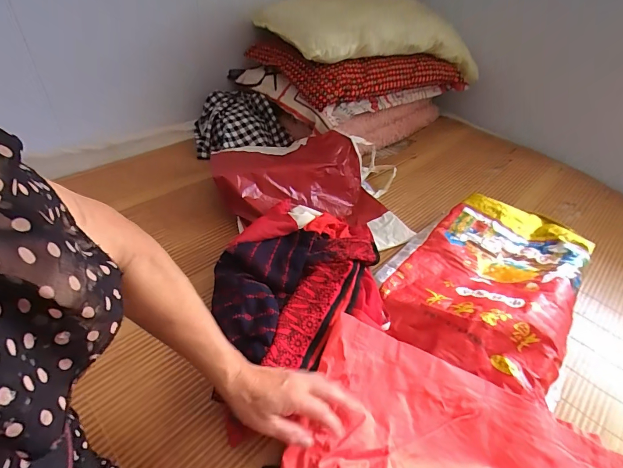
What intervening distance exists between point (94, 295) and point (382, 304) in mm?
481

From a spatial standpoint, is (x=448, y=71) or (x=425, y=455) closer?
(x=425, y=455)

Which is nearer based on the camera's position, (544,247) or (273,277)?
(273,277)

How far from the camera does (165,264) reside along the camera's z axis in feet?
1.126

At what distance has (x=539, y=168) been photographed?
1.040 m

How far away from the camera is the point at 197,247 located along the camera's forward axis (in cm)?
72.0

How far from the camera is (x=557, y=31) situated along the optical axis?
45.49 inches

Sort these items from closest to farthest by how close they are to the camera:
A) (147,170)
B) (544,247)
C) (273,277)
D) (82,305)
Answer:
(82,305), (273,277), (544,247), (147,170)

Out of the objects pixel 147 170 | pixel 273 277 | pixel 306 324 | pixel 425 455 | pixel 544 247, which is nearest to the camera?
pixel 425 455

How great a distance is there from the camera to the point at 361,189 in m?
0.836

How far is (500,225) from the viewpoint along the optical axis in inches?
29.37

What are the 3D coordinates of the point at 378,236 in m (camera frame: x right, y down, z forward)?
(0.141, 0.005, 0.741)

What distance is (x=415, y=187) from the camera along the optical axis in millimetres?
932

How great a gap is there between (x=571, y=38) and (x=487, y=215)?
90.6 centimetres

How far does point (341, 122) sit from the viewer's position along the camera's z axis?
93.6 centimetres

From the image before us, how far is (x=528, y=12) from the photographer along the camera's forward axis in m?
1.055

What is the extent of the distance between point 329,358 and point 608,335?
1.752 feet

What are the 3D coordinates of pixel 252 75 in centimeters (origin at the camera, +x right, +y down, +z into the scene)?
(-17.9, -48.4, 107.7)

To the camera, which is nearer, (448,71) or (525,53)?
(448,71)

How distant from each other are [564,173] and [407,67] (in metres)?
0.563

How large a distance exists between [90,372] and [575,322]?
797mm

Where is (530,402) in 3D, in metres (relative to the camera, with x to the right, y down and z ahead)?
(0.292, 0.224, 0.469)

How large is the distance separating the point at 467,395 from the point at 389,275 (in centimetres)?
22.7
